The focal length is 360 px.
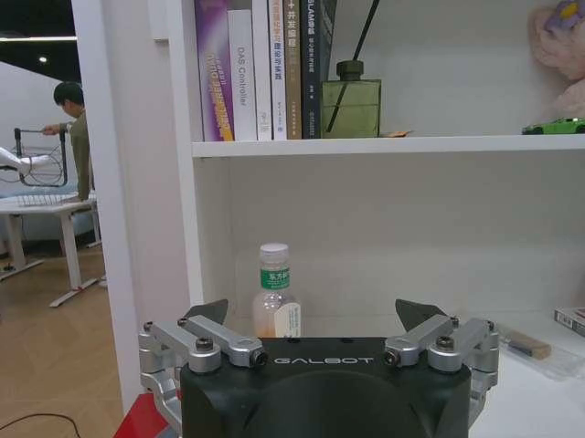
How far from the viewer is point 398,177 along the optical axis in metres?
0.68

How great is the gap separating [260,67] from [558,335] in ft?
2.23

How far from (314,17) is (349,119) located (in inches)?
5.82

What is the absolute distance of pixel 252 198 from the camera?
27.18 inches

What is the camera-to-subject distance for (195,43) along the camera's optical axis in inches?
18.26

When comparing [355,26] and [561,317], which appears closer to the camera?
[355,26]

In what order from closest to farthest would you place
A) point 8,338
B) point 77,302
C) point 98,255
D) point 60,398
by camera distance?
point 60,398
point 8,338
point 77,302
point 98,255

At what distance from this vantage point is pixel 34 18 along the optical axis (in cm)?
375.1

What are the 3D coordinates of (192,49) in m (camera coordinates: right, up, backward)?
(-0.128, 0.220, -0.450)

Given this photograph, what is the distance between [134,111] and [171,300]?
0.38 meters

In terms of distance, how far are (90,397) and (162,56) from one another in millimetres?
1666

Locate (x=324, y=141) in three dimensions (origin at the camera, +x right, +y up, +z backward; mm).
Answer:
(37, 100, -438)

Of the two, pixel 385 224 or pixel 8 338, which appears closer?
pixel 385 224

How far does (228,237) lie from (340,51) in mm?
391

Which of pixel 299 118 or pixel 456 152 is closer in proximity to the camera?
pixel 299 118

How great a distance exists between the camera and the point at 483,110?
0.66 meters

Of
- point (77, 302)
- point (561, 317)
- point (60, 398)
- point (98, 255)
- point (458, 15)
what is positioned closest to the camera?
point (458, 15)

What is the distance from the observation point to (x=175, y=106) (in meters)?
0.43

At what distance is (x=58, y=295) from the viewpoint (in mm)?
2858

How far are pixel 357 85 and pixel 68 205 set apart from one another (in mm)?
2951

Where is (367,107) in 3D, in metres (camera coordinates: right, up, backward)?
(0.110, 0.174, -0.534)

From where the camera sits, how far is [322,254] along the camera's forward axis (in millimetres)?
711

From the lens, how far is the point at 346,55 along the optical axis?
2.102 ft
